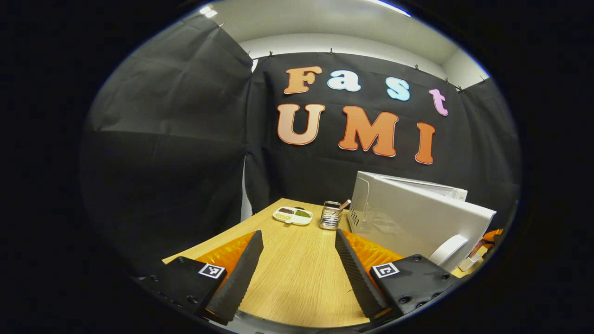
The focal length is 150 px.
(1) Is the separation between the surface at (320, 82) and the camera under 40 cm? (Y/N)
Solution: N.
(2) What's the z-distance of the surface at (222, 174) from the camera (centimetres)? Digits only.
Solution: 79.2
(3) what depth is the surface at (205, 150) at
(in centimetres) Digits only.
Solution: 65.7
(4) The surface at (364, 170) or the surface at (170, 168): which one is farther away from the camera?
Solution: surface at (364, 170)
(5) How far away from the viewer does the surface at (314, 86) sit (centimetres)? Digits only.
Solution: 85.2
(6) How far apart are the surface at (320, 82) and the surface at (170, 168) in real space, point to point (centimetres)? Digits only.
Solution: 104.0
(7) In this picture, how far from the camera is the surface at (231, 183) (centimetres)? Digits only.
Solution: 87.9
